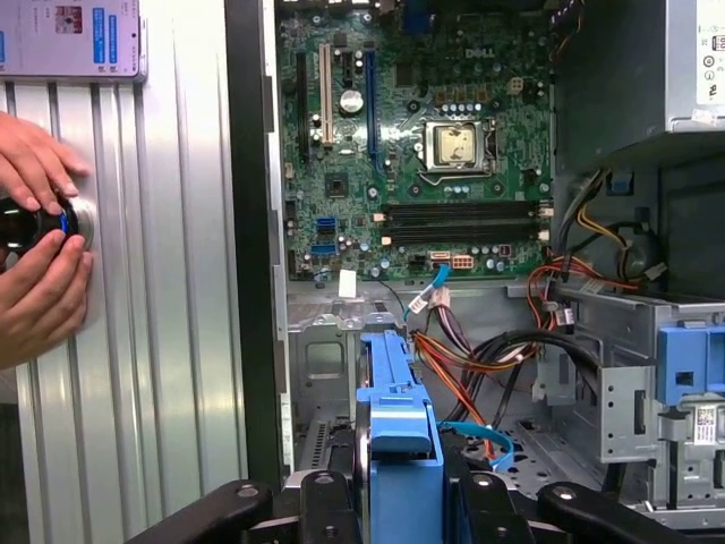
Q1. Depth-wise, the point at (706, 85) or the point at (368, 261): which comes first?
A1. point at (706, 85)

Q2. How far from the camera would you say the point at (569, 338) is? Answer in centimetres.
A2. 34.1

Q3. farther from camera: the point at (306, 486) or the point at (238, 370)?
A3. point at (238, 370)

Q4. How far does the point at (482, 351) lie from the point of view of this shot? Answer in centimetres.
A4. 37.9

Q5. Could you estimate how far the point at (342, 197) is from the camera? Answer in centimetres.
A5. 40.6

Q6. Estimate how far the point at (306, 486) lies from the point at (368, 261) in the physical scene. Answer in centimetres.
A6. 31.2

